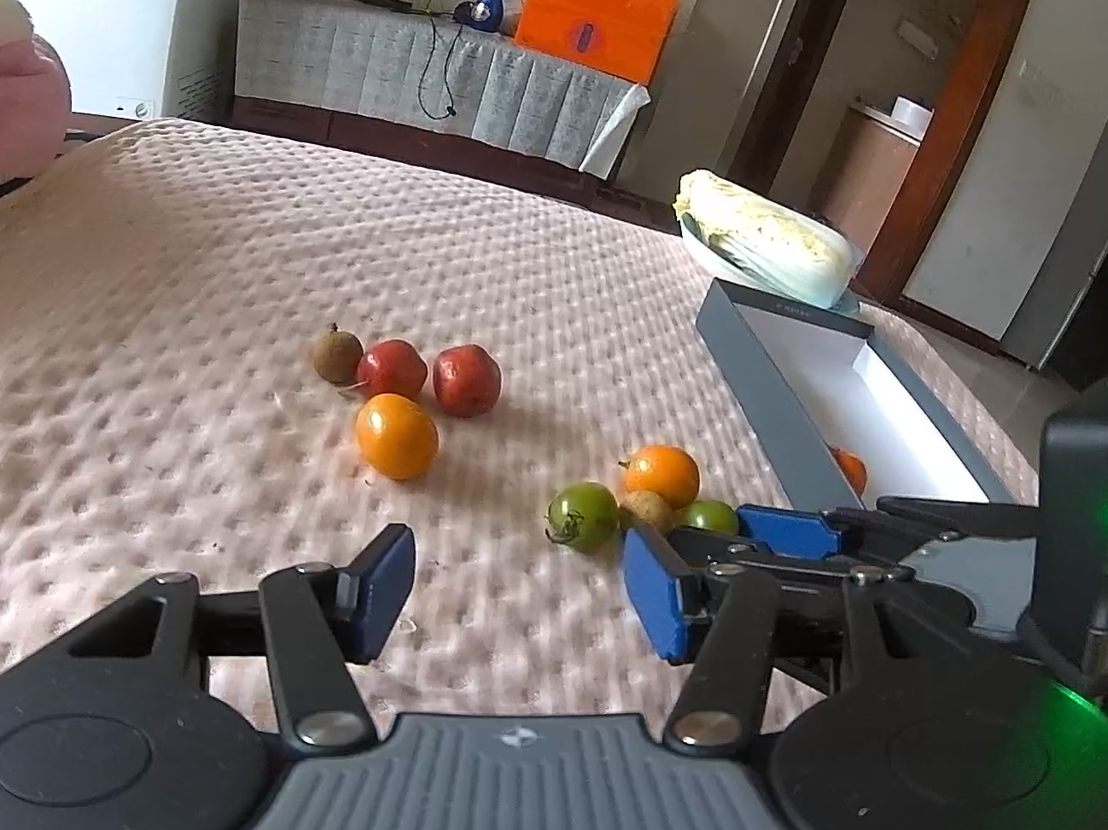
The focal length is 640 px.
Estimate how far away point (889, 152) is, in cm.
275.9
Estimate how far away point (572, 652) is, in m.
0.22
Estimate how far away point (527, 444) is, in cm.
31.1
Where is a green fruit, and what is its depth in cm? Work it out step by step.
Position in the image: (581, 515)
Opposite edges: (547, 517), (618, 517)
Span in the image = 618 - 547 = 71 px
Physical span ≈ 3.0 cm
Depth = focal length * physical span / span in the image = 640 * 3.0 / 71 = 27.0 cm
